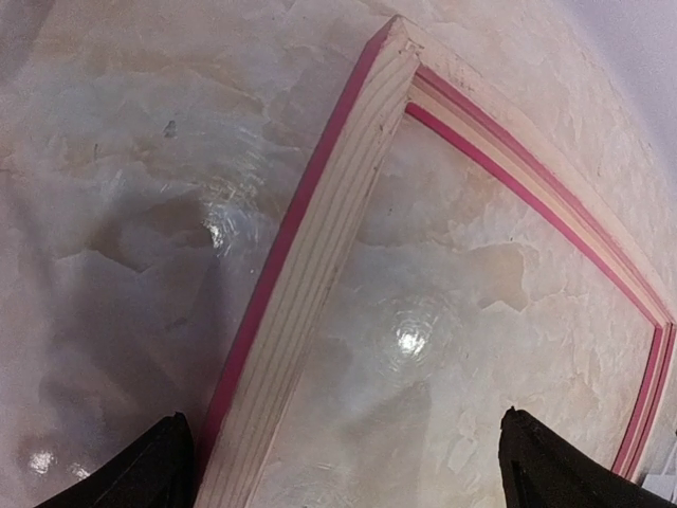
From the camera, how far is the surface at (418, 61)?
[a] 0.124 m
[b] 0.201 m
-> a
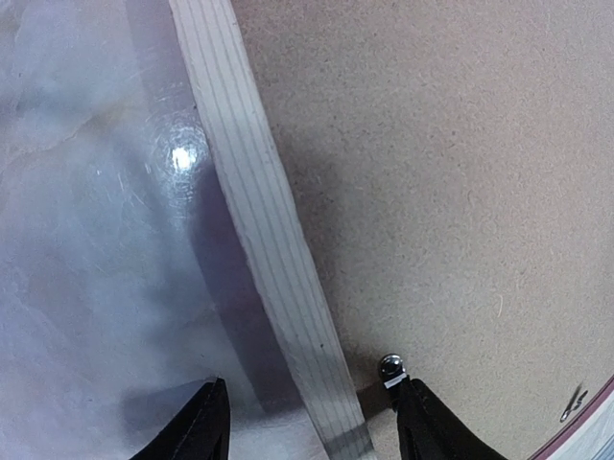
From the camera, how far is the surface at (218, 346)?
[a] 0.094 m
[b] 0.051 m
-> a
